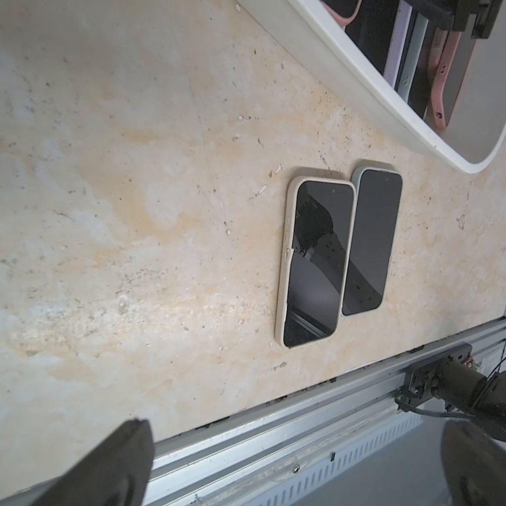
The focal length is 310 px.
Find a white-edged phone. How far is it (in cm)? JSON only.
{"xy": [319, 198], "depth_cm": 27.5}
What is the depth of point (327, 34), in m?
0.163
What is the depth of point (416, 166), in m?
0.365
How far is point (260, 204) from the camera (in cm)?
25.2
